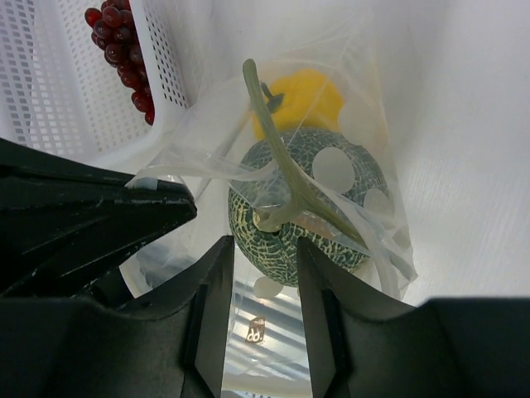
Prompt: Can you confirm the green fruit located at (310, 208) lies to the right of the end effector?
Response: yes

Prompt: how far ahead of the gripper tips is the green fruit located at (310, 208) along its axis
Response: 19 mm

